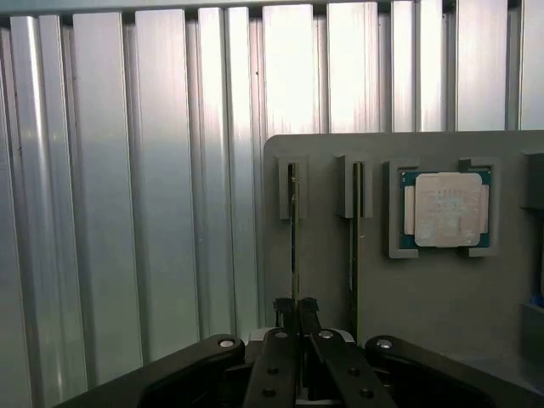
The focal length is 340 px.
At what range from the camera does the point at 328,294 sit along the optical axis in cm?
21.0

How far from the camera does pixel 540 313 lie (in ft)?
0.64

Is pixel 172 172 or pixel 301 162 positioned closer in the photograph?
pixel 301 162

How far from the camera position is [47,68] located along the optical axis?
21.2 cm

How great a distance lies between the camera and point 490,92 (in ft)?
0.68

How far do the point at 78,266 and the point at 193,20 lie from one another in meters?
0.18

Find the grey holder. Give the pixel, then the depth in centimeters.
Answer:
(443, 297), 20.9 centimeters

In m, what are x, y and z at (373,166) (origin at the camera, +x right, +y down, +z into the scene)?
(0.063, -0.026, 0.204)

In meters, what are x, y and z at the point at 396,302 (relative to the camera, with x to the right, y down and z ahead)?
(0.079, 0.059, 0.210)

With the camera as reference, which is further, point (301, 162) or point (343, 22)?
point (343, 22)

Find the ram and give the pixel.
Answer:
(294, 233)

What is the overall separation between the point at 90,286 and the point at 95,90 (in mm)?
128

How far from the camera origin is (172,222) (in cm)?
21.7

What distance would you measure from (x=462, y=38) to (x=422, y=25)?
27 mm

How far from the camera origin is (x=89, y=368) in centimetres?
22.5

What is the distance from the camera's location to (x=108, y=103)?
0.21 meters

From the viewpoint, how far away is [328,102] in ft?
0.69

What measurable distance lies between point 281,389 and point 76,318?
7.96 inches
